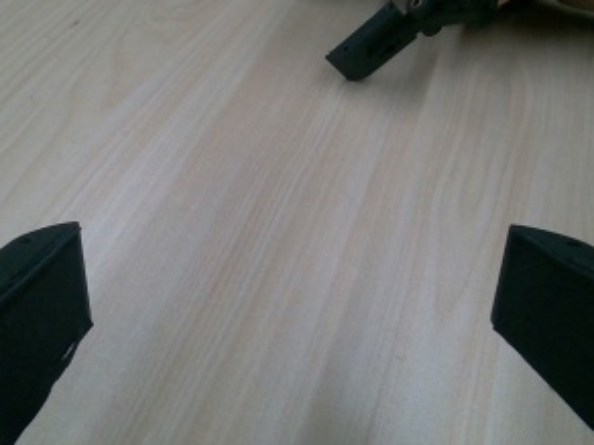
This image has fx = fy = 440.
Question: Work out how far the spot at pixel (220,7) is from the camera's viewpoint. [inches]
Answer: 10.7 inches

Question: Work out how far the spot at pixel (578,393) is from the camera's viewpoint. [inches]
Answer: 3.1 inches

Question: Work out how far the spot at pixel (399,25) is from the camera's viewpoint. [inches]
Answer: 8.4 inches

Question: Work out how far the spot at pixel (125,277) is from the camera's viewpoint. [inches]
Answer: 6.7 inches

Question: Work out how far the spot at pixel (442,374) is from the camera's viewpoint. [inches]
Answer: 6.5 inches

